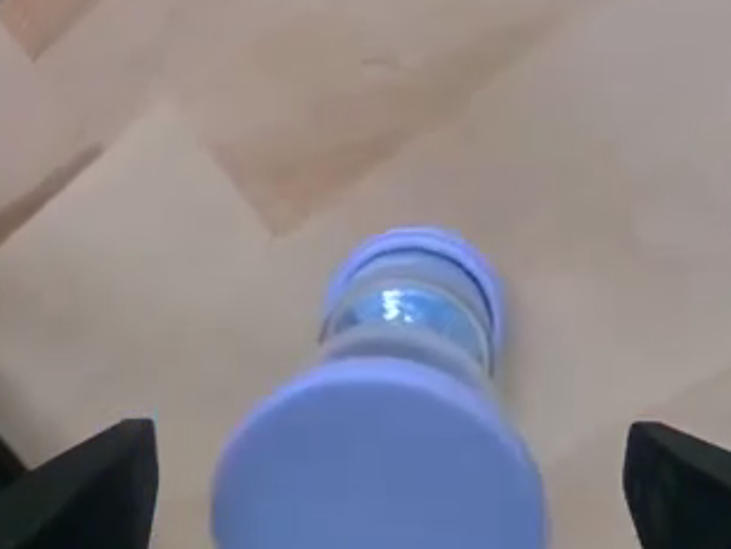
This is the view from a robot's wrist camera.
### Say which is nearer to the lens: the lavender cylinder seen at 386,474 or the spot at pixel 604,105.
lavender cylinder seen at 386,474

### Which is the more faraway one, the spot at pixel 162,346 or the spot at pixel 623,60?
spot at pixel 162,346

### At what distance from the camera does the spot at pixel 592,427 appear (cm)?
19

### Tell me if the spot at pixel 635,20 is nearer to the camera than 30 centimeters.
yes

